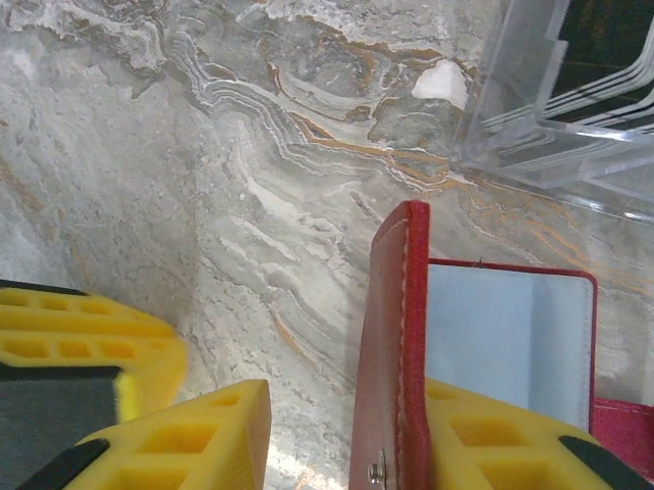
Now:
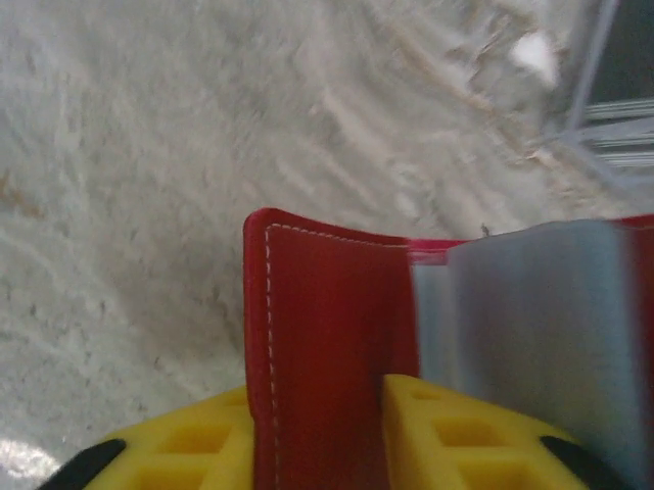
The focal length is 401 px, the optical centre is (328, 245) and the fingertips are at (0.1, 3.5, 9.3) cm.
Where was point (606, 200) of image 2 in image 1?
[539, 206]
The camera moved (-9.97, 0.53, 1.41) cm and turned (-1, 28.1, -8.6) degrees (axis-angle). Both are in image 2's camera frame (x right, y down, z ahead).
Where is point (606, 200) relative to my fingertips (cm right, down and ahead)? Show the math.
Same point in image 1: (539, 206)
Lens distortion: small
With the camera's turn undone = (539, 206) rotated by (1, -28.1, 8.6) degrees = (330, 218)
Shift in x = 330 - 606 = -276 px
Pixels from centre = 330 - 328 = 2 px
Depth = (focal length · move right - pixels from centre · move ahead) / shift = (401 · (-9.97) - 2 · 1.41) / (-276) = (-3997.97 - 2.82) / (-276) = -4000.79 / (-276) = 14.5 cm
Right of the camera ≈ 10.2 cm
Down from the camera ≈ -1.6 cm
From the fingertips = (right, down, depth) - fingertips = (10.2, -1.6, 14.5) - (0.1, 3.5, 9.3) = (10.1, -5.1, 5.2) cm
Is that point where the fingertips would close? no
